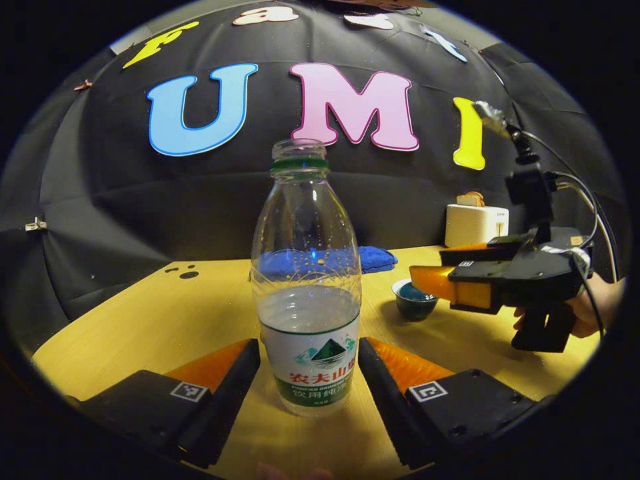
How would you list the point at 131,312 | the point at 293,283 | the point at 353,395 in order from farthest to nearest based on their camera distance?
the point at 131,312
the point at 353,395
the point at 293,283

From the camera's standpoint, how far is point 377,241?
0.635 metres

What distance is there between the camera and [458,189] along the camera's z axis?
0.603 m

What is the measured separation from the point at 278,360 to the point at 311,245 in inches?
3.12

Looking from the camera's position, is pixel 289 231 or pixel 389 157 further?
pixel 389 157

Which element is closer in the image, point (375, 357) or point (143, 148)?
point (375, 357)

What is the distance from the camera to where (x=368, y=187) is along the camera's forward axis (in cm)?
55.9

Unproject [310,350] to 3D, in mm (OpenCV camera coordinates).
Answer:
(-4, 64, 98)

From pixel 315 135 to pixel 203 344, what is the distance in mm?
538

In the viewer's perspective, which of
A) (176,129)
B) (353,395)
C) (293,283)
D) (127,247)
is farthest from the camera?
(127,247)

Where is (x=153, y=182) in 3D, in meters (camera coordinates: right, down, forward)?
(-0.459, -0.187, 0.448)

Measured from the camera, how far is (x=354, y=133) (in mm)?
483

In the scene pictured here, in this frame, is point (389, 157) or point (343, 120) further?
point (389, 157)

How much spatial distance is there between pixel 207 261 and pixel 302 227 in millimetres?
611

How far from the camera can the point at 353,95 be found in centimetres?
44.2

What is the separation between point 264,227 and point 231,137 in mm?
474

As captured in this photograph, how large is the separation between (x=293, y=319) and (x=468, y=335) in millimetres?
281

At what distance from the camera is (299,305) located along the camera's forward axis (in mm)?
98

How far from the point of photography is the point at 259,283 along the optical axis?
10.4 cm

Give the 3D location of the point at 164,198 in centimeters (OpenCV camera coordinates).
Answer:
(-42.9, -13.5, 47.5)

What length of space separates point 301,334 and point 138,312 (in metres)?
0.411

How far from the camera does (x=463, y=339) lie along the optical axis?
21.7cm

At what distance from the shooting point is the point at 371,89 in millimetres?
438
